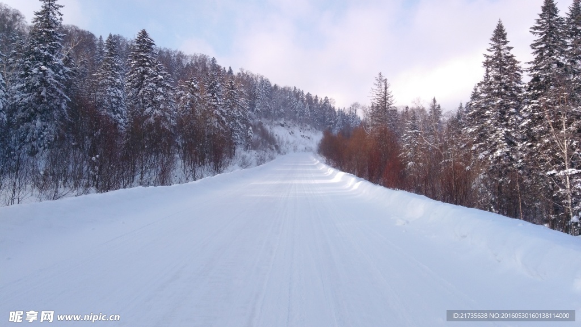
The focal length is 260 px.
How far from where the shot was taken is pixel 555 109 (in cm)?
1352

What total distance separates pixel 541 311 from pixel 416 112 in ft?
115

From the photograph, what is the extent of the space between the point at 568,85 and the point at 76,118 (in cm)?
2678

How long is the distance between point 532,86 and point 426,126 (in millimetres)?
12747

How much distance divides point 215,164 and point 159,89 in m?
9.03

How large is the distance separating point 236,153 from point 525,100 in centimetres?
3581

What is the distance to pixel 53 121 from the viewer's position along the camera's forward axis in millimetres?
18531

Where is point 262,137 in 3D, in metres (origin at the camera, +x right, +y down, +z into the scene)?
(-7.45, -6.99, 70.88)

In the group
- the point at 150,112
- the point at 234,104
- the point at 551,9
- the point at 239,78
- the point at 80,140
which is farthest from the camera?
the point at 239,78

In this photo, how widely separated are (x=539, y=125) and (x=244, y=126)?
42988 millimetres

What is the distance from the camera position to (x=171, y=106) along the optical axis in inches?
1158

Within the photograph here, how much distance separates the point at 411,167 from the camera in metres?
21.4

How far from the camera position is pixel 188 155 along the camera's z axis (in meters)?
21.5

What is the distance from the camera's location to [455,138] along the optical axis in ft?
54.7

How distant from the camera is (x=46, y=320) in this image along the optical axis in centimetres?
261

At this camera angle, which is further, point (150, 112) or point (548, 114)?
point (150, 112)

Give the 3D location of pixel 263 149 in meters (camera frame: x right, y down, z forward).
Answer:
(-6.71, -3.60, 65.19)

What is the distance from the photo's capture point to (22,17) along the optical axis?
154 feet

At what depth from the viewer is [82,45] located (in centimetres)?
3462

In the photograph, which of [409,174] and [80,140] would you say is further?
[409,174]

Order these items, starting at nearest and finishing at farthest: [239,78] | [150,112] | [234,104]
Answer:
[150,112] → [234,104] → [239,78]

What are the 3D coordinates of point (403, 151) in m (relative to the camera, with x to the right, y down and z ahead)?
(11.76, -1.21, 27.20)
